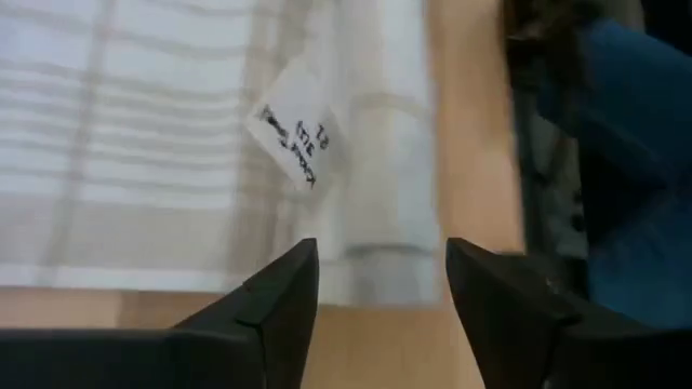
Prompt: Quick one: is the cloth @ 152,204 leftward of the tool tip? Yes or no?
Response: yes

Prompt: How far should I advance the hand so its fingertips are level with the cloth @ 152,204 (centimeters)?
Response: The cloth @ 152,204 is 3.4 centimeters ahead.

